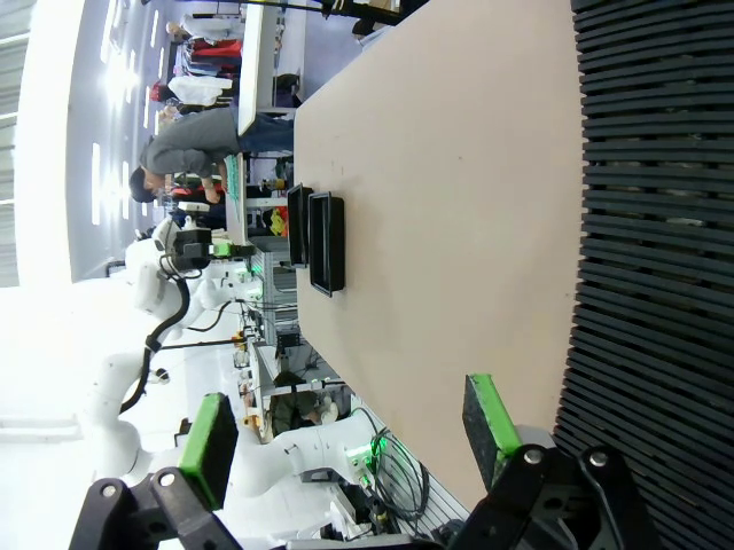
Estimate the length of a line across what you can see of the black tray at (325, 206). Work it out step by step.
Real span ≈ 19.0 cm
Edge pixels: (326, 193), (326, 293)
Apparent span = 293 − 193 = 100 px
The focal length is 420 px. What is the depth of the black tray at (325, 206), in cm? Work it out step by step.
Distance from the camera = focal length × real span ÷ apparent span = 420 × 19.0 ÷ 100 = 79.8 cm
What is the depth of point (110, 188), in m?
4.89
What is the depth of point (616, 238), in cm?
23.3
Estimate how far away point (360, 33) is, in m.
2.08
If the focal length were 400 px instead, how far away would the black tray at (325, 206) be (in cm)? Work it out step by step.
Distance from the camera = focal length × real span ÷ apparent span = 400 × 19.0 ÷ 100 = 76.0 cm
